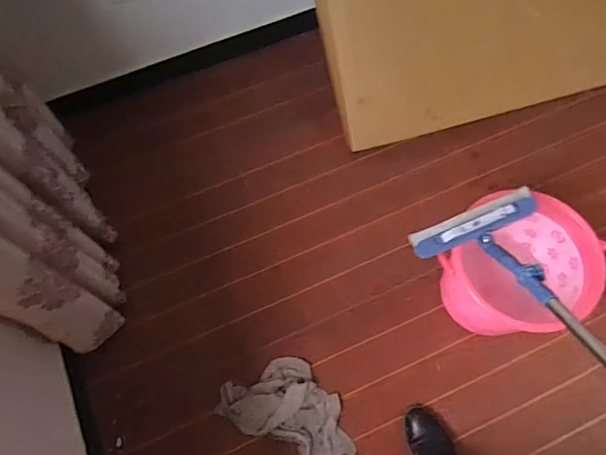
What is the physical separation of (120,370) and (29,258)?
1.708ft

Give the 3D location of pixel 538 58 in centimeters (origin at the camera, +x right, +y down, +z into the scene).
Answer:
(73.6, -52.9, 149.8)

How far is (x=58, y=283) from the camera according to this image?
0.945 m

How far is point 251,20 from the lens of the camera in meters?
1.709

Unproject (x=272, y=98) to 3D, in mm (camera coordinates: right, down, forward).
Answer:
(-122, -513, 1917)

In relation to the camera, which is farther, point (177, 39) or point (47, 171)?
point (177, 39)

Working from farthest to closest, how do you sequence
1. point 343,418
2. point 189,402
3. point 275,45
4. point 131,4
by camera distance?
1. point 275,45
2. point 131,4
3. point 189,402
4. point 343,418

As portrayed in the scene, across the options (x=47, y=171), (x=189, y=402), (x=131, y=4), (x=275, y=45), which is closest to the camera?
(x=47, y=171)

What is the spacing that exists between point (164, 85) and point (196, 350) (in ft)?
3.000

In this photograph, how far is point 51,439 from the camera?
3.434ft

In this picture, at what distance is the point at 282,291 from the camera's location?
146.2 centimetres

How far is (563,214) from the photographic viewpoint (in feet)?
3.495

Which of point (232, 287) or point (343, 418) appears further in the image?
point (232, 287)

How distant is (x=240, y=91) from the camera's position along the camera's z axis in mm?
1859

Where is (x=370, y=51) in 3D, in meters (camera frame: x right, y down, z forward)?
(0.191, -0.492, 1.346)

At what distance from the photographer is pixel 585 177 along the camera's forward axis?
1552 mm

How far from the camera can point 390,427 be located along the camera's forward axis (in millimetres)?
1158

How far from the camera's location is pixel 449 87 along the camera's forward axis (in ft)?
4.795

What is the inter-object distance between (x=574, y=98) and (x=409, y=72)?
56.4cm

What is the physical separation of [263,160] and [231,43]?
1.443 feet

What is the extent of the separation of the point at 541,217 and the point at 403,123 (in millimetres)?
497

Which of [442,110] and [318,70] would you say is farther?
[318,70]

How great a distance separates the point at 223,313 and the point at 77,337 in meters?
0.417
